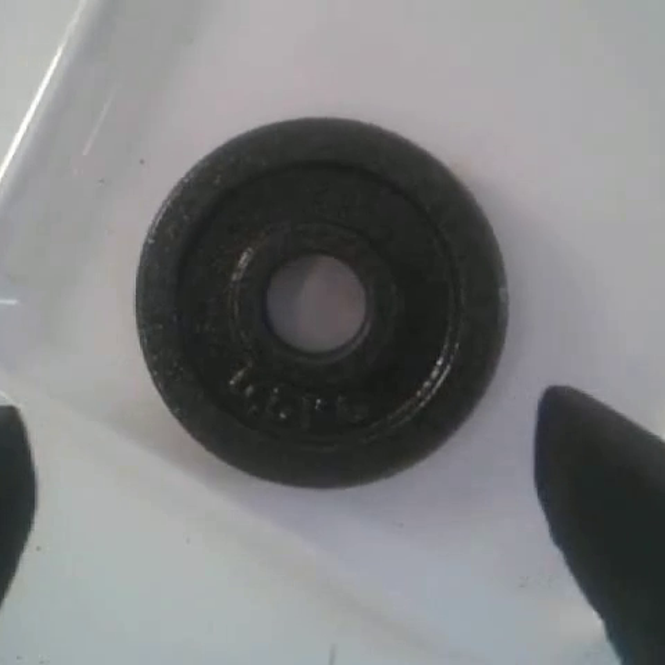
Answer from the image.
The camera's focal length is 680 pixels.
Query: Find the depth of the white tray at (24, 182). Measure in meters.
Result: 0.185m
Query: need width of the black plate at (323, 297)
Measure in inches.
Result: 3.6in
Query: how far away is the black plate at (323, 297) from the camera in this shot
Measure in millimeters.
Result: 176mm
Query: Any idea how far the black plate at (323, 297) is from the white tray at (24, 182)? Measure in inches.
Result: 3.4in
